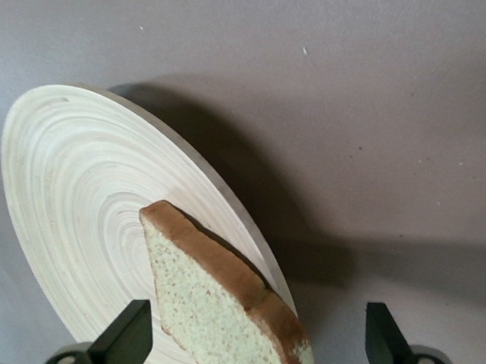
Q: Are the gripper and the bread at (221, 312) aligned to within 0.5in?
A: no
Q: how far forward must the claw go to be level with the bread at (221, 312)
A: 3.2cm
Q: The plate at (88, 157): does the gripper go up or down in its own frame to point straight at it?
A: up
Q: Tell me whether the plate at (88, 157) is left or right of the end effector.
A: left
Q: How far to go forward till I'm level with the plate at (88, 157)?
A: 11.1cm
